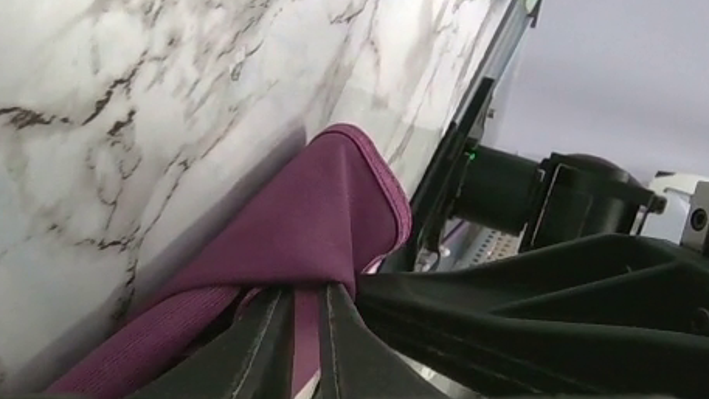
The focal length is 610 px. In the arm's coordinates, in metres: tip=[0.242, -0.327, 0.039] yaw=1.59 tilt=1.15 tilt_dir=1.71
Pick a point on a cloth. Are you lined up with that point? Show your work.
Cloth: at (331, 215)
Going straight down, the gripper lands at: (303, 290)
Gap right in the picture: about 0.017 m
Gap up in the picture: about 0.011 m
Picture right, in the arm's axes = (cos(yaw), sin(yaw)) = (cos(1.59), sin(1.59)) = (-0.019, 1.000)
Picture up, in the arm's axes = (-sin(yaw), cos(yaw)) = (-1.000, -0.019)
Move = gap right * picture right + gap up * picture up = 0.017 * (-0.019, 1.000) + 0.011 * (-1.000, -0.019) = (-0.011, 0.017) m
New position = tip + move = (0.242, -0.327) + (-0.011, 0.017) = (0.231, -0.310) m
Length of the move = sqrt((-0.011)^2 + 0.017^2) = 0.02025 m
Lined up (within 0.02 m)? 0.02025 >= 0.02, so no
